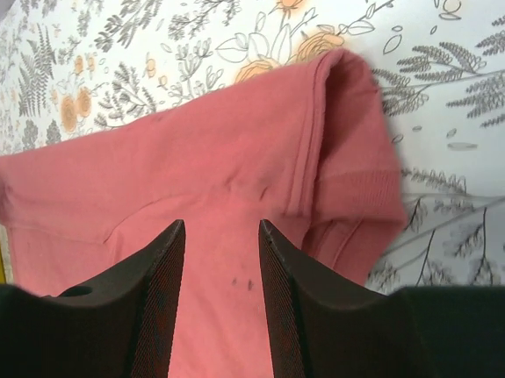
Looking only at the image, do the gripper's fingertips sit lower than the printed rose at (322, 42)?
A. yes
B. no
A
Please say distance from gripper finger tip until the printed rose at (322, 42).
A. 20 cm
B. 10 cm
B
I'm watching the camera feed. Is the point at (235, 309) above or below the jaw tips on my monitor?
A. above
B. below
B
